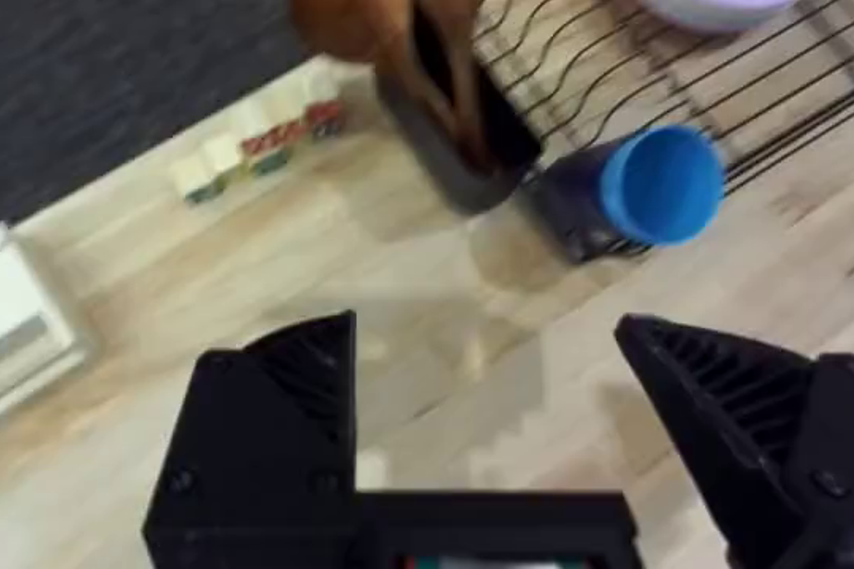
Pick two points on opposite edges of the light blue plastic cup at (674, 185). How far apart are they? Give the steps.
Physical size ≈ 8.2 cm
Opposite edges: (598, 185), (723, 185)
Size in the image = 723 - 598 = 125 px
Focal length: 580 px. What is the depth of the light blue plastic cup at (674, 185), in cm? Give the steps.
Distance = focal length · physical size / size in the image = 580 · 8.2 / 125 = 38.0 cm
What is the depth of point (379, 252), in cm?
48.9
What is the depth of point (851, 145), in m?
0.519
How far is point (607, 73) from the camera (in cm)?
52.4
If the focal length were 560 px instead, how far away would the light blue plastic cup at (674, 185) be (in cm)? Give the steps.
Distance = focal length · physical size / size in the image = 560 · 8.2 / 125 = 36.7 cm
